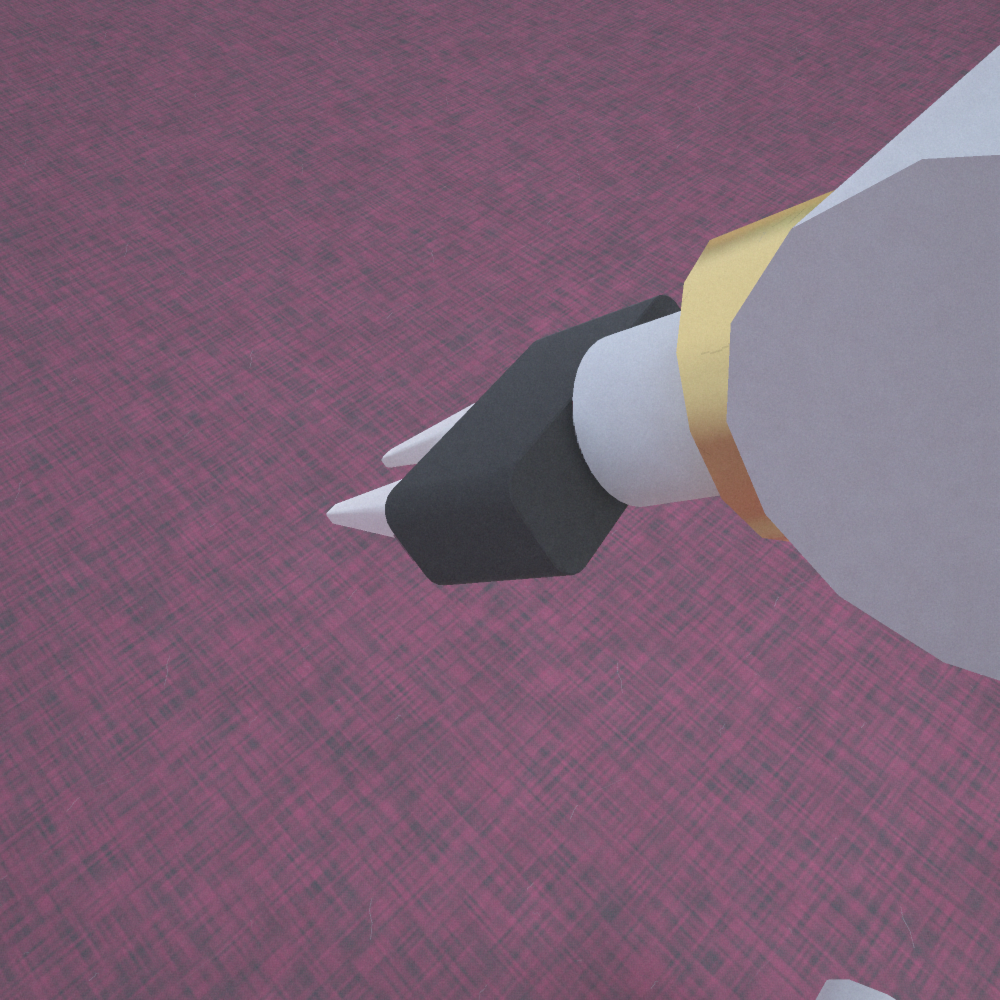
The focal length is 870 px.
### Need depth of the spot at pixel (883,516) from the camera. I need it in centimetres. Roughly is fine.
15cm

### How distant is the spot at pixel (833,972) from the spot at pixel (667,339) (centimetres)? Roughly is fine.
53cm

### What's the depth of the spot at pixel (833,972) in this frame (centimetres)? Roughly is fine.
56cm

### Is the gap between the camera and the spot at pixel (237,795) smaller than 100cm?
yep

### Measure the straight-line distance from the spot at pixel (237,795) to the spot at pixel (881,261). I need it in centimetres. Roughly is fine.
61cm

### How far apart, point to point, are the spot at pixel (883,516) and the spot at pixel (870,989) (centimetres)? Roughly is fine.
38cm

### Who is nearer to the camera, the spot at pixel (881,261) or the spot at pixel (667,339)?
the spot at pixel (881,261)

